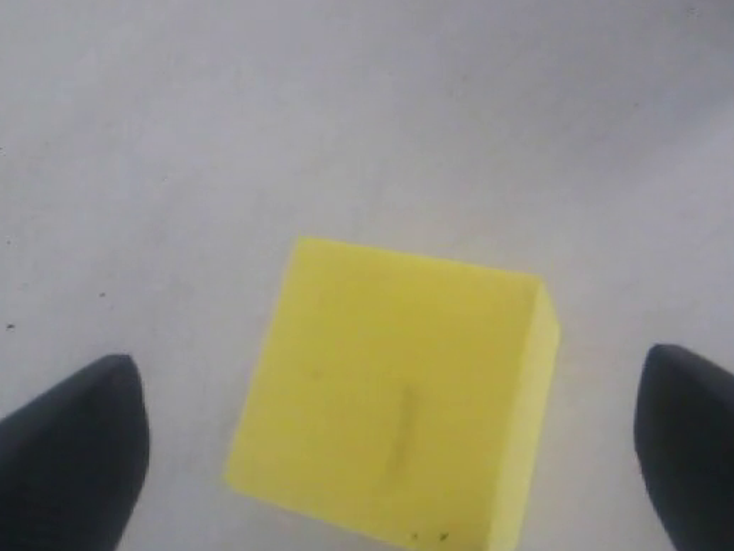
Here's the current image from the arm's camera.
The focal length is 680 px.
The real-world distance between the spot at (332, 433) and the spot at (721, 348) is approximately 11.3 cm.
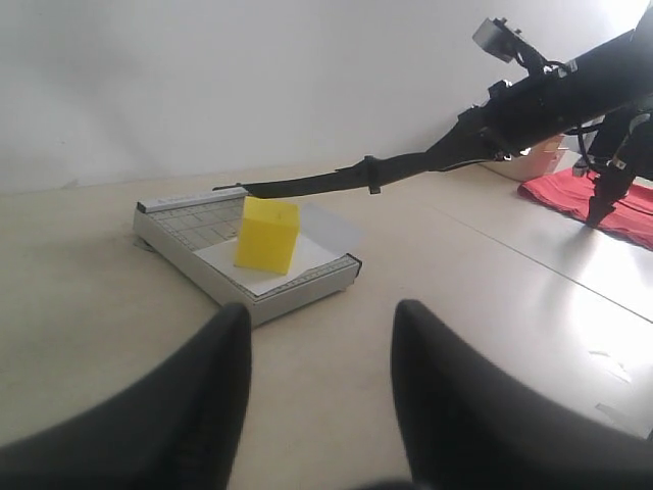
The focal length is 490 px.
The real-world distance between the spot at (29, 52) and the spot at (514, 165) is approximately 115.3 cm.
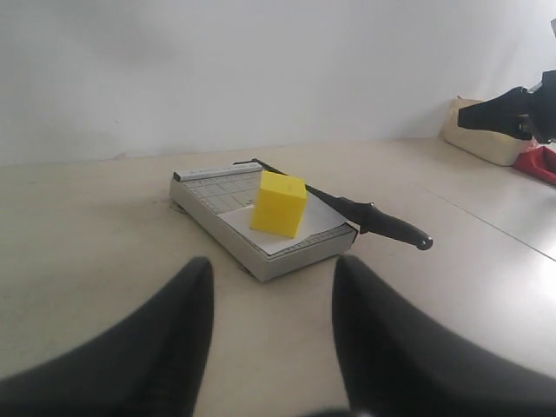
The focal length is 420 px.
The real-world distance between the spot at (31, 312) and the spot at (151, 292) is approximately 11.2 cm.
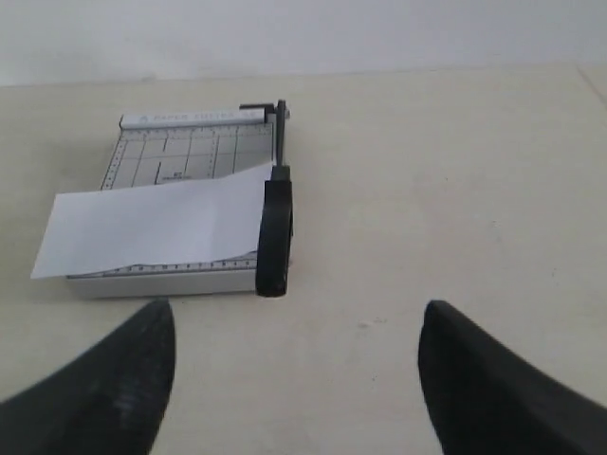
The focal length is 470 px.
The real-world distance between the spot at (137, 209) and the spot at (259, 354) is approximately 18.0 cm.
